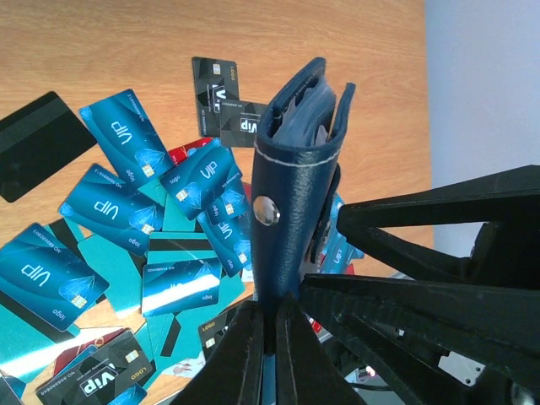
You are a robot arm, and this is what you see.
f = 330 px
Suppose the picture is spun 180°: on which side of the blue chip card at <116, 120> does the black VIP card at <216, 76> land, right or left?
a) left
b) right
a)
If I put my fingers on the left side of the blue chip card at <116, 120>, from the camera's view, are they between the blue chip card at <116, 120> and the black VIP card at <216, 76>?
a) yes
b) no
b)
